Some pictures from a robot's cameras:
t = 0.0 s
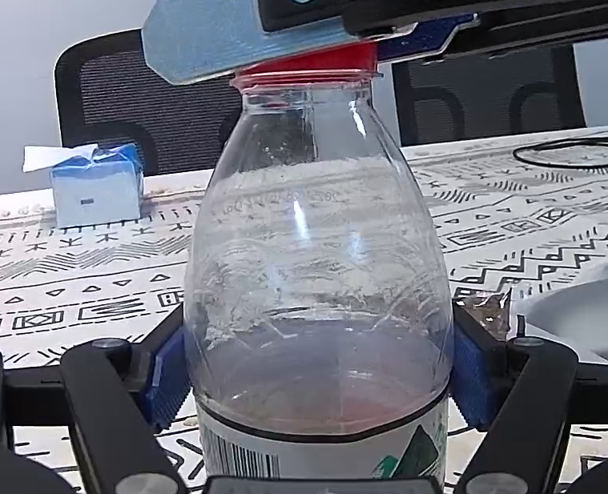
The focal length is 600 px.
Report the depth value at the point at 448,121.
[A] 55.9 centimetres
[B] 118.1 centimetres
B
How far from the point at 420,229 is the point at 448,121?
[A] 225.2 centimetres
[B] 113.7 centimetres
B
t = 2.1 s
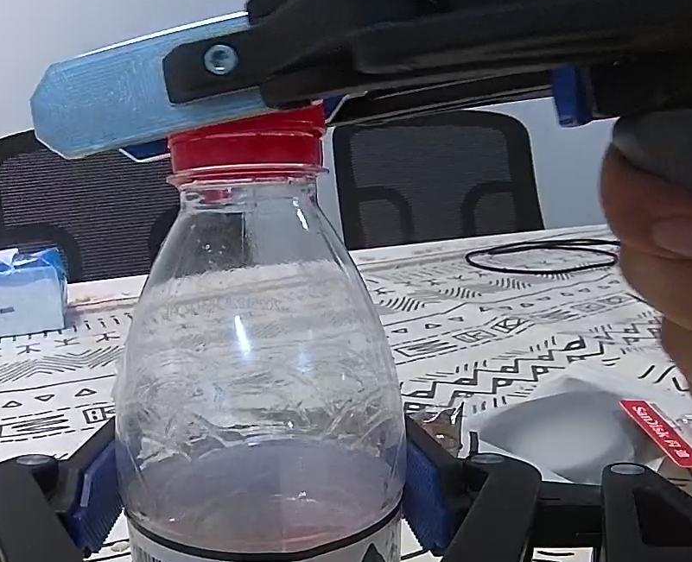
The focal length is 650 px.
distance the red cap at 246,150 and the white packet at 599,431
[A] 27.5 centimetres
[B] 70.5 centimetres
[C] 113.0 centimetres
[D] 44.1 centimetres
A
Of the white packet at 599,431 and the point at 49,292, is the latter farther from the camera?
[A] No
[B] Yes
B
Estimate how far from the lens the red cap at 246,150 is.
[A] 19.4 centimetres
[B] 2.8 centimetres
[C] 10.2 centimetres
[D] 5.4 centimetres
C
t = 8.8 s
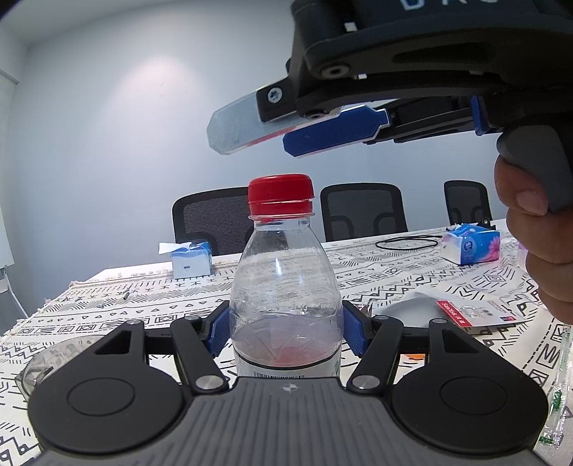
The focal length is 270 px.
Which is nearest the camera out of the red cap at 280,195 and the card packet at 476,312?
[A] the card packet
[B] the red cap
B
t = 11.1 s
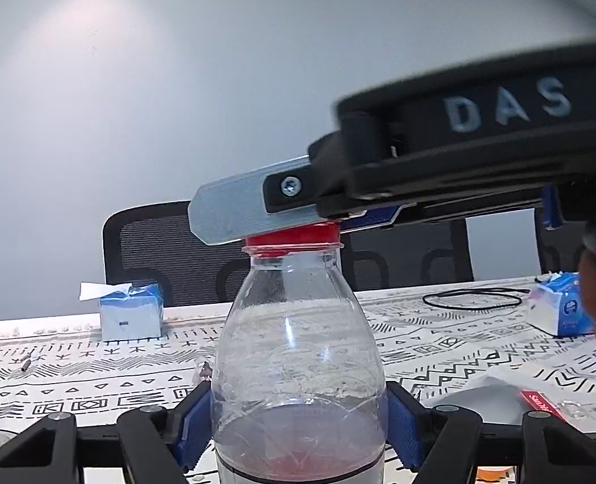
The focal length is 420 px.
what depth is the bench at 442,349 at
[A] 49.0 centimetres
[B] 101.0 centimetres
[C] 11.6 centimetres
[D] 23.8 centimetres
A
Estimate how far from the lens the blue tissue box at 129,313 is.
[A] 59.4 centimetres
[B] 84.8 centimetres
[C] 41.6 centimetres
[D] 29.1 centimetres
A
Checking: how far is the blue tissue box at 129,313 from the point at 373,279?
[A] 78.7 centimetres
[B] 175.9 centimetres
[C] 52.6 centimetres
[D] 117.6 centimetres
A
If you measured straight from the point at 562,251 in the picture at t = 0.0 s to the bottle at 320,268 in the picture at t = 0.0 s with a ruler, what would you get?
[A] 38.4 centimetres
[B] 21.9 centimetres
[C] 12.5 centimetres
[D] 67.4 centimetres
A
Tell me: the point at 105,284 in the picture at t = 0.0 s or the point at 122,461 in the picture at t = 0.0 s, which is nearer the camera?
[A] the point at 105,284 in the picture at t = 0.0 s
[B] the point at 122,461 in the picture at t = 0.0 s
B
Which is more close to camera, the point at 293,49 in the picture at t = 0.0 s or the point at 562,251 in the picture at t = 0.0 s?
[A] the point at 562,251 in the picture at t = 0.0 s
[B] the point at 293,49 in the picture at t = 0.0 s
B
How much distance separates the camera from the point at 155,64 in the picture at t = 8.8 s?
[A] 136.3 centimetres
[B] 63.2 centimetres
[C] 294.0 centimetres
A
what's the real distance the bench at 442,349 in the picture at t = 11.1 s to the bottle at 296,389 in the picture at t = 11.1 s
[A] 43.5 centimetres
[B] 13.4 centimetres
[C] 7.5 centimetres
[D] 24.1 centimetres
A
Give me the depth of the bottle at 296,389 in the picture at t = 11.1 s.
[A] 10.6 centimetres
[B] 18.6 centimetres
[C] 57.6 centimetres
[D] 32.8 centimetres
A
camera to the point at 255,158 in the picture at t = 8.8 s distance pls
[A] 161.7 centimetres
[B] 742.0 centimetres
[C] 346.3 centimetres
A
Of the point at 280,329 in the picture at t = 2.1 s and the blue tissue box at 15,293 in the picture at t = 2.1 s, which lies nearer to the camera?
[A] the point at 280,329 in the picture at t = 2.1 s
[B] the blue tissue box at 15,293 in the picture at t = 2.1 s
A
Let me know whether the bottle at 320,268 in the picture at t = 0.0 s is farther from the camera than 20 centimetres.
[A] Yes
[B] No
B
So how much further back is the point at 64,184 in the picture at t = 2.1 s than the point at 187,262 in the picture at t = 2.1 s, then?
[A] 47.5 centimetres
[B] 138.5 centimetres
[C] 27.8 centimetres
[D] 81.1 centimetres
D
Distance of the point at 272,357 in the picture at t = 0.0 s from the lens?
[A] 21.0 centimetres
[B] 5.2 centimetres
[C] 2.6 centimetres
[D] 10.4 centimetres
D
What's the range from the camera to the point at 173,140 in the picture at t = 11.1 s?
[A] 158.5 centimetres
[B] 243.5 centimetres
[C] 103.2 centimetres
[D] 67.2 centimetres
A
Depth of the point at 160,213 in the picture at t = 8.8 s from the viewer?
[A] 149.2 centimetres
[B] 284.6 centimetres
A
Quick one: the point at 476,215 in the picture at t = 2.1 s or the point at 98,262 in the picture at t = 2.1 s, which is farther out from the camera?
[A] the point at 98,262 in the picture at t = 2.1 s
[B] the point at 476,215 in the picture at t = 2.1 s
B
